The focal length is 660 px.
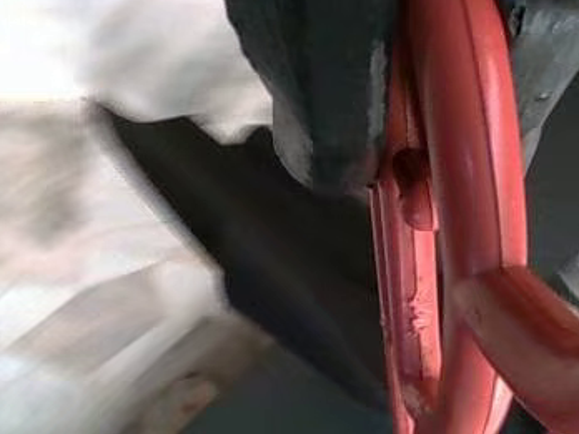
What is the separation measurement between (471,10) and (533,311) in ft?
0.09

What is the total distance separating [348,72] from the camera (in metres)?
0.06

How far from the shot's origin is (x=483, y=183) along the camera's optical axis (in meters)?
0.06

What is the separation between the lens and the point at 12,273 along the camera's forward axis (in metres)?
1.14

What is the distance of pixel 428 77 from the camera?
61mm

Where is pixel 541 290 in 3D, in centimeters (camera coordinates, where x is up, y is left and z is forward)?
(-0.7, -2.4, 6.2)

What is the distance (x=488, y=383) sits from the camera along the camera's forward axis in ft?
0.24

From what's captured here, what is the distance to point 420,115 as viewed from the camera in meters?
0.07

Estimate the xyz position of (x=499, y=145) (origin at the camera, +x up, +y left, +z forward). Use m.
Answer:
(0.007, -0.020, 0.062)

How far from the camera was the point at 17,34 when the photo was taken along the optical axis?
0.89 metres

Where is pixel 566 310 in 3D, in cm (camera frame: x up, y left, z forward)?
(-0.9, -2.7, 6.2)

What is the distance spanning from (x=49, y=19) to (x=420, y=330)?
90.8cm

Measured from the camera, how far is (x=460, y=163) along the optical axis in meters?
0.06

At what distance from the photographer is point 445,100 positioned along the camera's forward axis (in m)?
0.06
